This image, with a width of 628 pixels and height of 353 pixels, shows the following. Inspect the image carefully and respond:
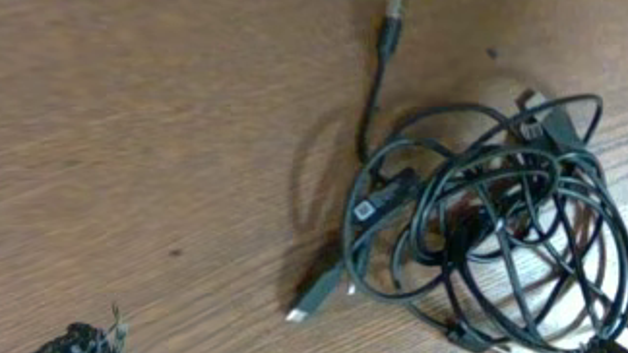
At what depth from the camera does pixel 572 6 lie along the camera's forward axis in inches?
12.99

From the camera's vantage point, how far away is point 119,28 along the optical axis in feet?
0.881

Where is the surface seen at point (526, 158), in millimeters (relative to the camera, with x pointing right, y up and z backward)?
(106, 9, -308)

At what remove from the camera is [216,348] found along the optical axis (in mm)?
282

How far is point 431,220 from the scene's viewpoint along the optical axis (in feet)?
0.998

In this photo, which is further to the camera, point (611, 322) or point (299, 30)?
point (611, 322)

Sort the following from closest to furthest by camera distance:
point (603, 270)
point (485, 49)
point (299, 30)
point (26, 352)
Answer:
point (26, 352)
point (299, 30)
point (485, 49)
point (603, 270)

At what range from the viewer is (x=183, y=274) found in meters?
0.277

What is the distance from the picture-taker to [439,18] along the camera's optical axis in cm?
30.8

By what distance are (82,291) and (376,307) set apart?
0.429ft

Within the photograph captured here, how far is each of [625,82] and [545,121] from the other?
6.4 cm

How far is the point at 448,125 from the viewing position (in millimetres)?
311

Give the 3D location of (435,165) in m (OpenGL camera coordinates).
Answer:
(0.060, 0.005, -0.308)

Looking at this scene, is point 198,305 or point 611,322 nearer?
point 198,305

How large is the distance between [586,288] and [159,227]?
8.69 inches

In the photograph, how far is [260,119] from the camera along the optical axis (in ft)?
0.936

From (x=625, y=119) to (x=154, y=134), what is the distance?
252mm

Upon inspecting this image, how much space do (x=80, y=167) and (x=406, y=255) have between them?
15.1 centimetres

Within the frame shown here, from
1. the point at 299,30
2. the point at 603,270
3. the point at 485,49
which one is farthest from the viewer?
the point at 603,270

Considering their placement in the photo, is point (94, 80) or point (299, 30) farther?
point (299, 30)

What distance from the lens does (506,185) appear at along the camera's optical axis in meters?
0.307

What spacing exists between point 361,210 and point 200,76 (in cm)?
9.3

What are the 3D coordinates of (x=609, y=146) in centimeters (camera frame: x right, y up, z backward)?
(16.4, 1.7, -33.8)
